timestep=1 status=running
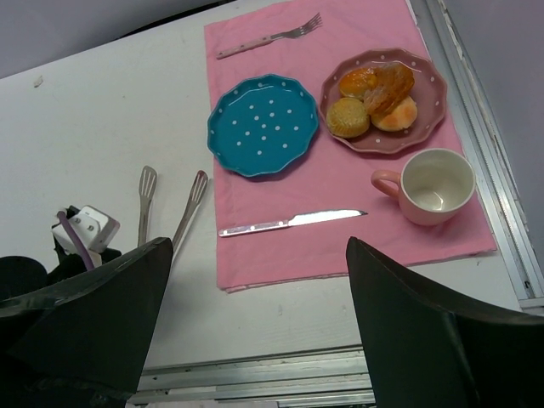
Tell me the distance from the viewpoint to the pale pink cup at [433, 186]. ~45.7 centimeters
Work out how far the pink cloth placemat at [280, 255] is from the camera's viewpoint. ~51.2 centimeters
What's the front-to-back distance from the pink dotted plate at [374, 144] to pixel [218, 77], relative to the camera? ~12.6 centimeters
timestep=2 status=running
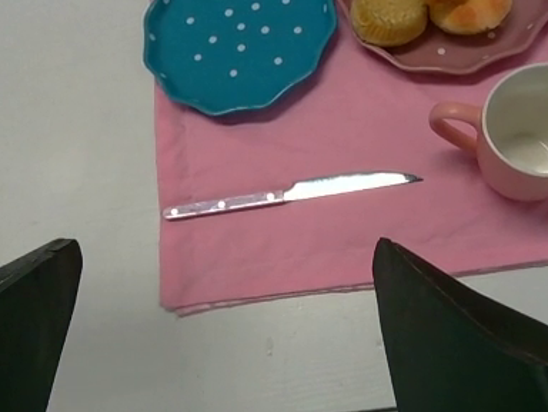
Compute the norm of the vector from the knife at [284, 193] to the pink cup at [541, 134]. ~21.5 centimeters
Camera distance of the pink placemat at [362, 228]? ~48.5 centimeters
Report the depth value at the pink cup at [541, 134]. ~44.4 centimeters
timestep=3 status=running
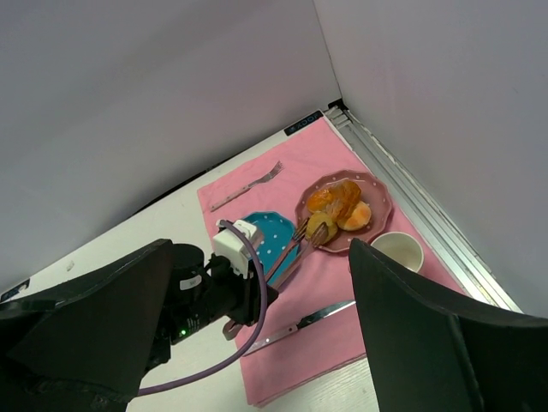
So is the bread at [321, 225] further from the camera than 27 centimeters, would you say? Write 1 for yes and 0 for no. 1
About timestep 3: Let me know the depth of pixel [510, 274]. ~52.5 centimeters
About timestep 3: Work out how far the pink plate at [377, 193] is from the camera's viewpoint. ~67.6 centimeters
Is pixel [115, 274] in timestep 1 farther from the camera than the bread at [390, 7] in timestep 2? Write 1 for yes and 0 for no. 0
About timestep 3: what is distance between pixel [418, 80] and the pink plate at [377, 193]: ~24.1 centimeters
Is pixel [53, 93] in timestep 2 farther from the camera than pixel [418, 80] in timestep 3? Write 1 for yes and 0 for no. 1
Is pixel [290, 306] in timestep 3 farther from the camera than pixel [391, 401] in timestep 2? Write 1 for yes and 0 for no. 1
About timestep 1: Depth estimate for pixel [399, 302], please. ~9.2 centimeters
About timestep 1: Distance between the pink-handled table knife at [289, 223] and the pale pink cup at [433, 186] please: ~21.4 centimeters
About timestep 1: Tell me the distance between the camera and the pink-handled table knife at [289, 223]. ~52.4 centimeters
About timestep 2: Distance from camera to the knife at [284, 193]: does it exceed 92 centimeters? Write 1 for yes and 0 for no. 0
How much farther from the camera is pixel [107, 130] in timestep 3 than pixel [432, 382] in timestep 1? 70.7 centimeters
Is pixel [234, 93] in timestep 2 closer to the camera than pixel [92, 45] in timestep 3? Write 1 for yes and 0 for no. 1
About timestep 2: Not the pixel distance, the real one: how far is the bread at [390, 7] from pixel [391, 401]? ~32.6 centimeters
